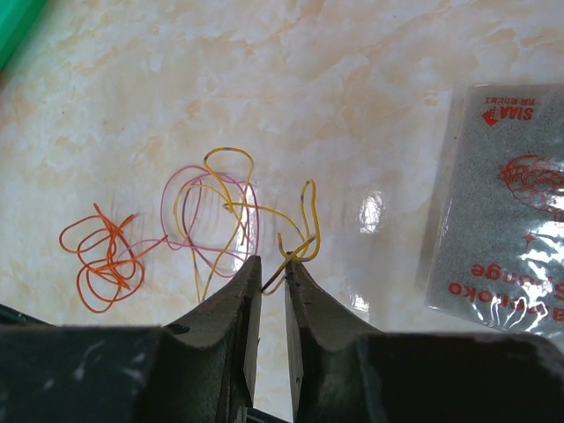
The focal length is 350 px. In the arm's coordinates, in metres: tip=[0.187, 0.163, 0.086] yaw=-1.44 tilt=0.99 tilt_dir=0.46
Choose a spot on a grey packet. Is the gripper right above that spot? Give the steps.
Grey packet: pixel (496, 277)
Where the gripper would land: (327, 251)
Error right in the image ≈ 0.090 m
Error up in the image ≈ -0.008 m
Image right, in the arm's axes = (cos(yaw), sin(yaw)) = (cos(-1.44), sin(-1.44)) = (0.130, -0.991)
Image up, in the arm's axes = (-sin(yaw), cos(yaw)) = (0.991, 0.130)
Move = error right * image right + error up * image up = 0.090 * (0.130, -0.991) + (-0.008) * (0.991, 0.130) = (0.004, -0.090) m
New position = tip + move = (0.187, 0.163) + (0.004, -0.090) = (0.191, 0.073) m
Length of the move = sqrt(0.004^2 + (-0.090)^2) = 0.090 m
Lined up (within 0.02 m)? 0.090 >= 0.02, so no
